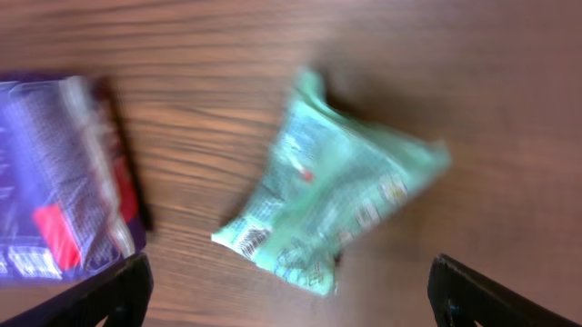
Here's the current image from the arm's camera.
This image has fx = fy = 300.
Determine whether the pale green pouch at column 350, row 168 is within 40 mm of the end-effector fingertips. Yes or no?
No.
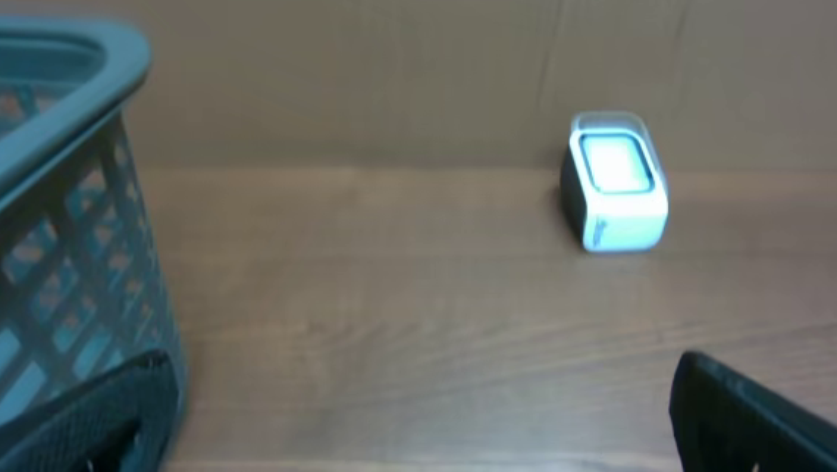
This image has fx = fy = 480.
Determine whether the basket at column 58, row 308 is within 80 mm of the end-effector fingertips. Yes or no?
No.
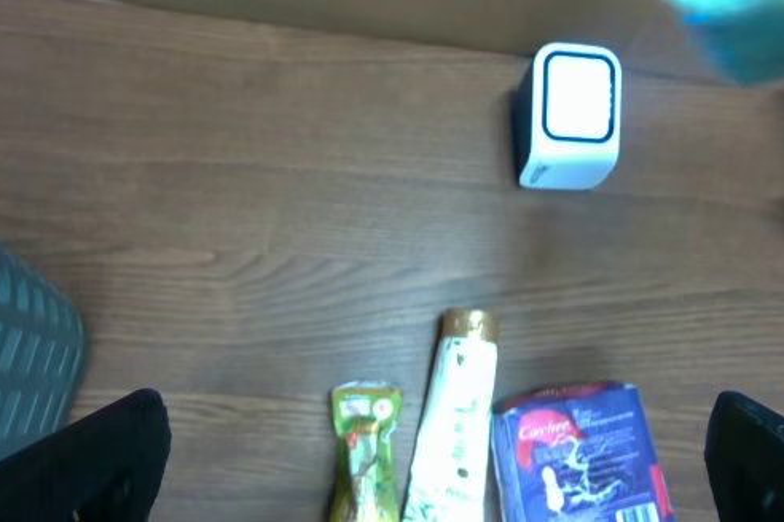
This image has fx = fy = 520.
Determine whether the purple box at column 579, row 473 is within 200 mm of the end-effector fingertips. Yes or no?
No.
